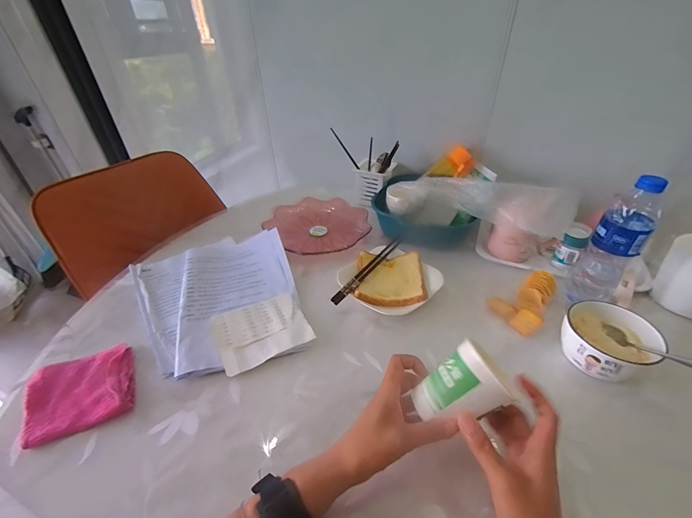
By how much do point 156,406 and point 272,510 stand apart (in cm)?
22.5

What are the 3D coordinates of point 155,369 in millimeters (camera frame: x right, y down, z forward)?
(-265, 154, 437)

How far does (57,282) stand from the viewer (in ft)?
5.063

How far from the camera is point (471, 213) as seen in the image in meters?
0.587

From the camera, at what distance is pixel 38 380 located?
407 mm

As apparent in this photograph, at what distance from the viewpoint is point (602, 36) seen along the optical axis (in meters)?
0.561

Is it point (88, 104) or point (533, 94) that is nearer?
point (533, 94)

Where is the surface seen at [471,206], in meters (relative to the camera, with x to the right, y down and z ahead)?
(0.232, -0.097, 0.581)

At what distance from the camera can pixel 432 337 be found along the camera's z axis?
489 mm

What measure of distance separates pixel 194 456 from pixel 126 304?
1.023 ft

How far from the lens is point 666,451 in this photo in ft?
1.156

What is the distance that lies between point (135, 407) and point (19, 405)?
140mm

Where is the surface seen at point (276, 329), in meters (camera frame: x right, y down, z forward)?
(-0.109, 0.110, 0.492)

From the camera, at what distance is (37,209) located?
0.585 metres

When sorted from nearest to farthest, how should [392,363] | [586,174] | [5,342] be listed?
[392,363]
[586,174]
[5,342]

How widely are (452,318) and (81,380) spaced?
0.537 metres

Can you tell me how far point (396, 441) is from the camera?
0.970 ft

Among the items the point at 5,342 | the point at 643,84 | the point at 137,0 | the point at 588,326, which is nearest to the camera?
the point at 588,326

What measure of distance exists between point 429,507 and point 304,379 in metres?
0.203

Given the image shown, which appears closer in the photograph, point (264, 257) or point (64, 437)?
point (64, 437)

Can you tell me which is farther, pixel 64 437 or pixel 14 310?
pixel 14 310

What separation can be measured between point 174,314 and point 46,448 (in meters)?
0.214

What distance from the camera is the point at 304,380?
1.422 ft
